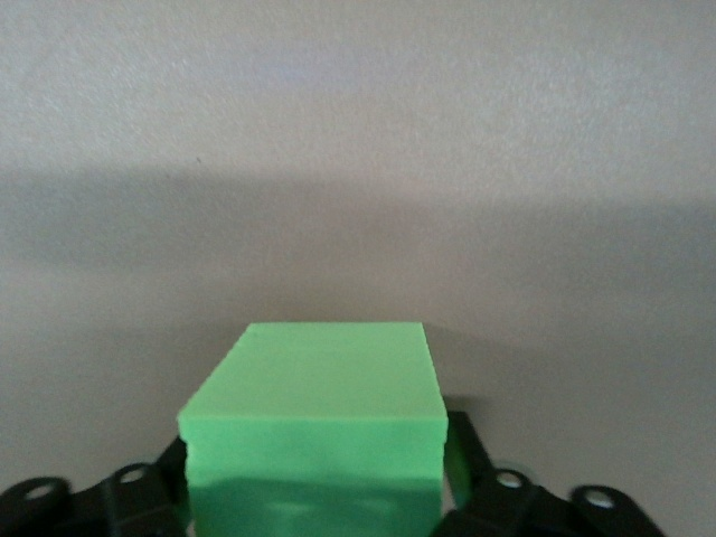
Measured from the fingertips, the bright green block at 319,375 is 6.2 cm away.
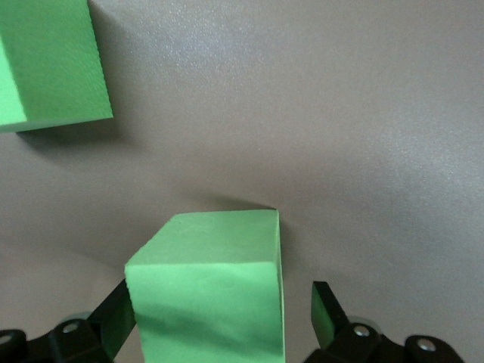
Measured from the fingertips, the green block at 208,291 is 5.7 cm away.
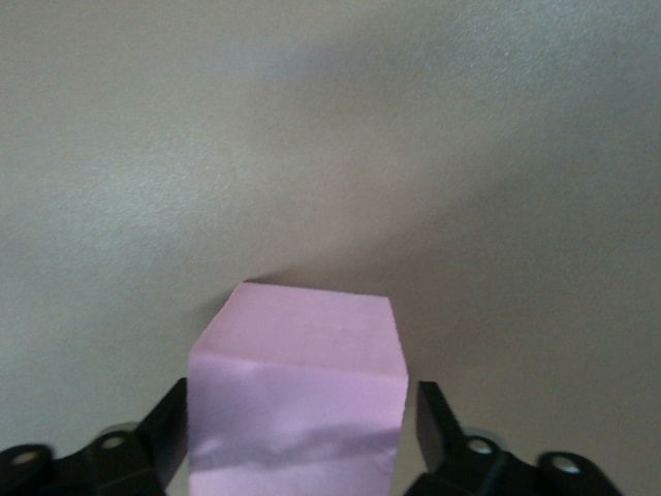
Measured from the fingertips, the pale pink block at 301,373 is 6.5 cm away.
